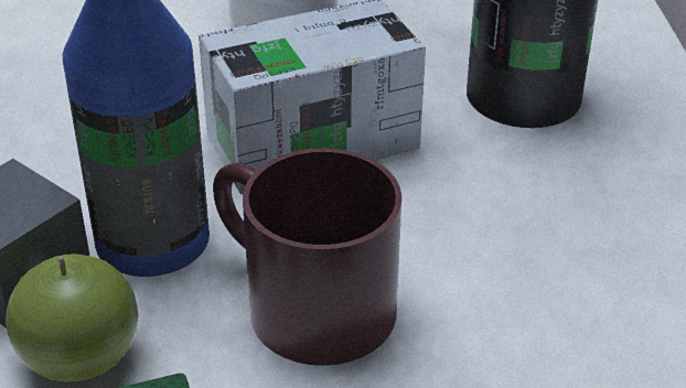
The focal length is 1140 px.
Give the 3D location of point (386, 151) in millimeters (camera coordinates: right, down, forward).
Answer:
(27, -26, 694)

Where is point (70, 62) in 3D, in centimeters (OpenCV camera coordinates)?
(-13.1, -6.3, 54.7)

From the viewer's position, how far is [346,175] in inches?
22.88

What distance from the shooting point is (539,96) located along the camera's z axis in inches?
27.84

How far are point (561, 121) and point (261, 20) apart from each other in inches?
8.66

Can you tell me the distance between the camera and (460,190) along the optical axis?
0.673 metres

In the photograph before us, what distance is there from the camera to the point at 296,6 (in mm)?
784

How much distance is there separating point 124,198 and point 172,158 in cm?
3.4

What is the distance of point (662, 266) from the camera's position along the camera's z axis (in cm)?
62.3

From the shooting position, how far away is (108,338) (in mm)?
531

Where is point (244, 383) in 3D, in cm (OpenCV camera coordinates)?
(-4.8, 9.2, 55.7)

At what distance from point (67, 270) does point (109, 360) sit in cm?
4.7

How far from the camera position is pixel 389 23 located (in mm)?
678

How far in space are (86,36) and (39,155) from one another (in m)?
0.180

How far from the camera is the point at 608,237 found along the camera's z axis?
0.641 m

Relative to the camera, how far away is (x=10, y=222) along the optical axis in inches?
22.32

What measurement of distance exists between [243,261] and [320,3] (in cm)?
24.3
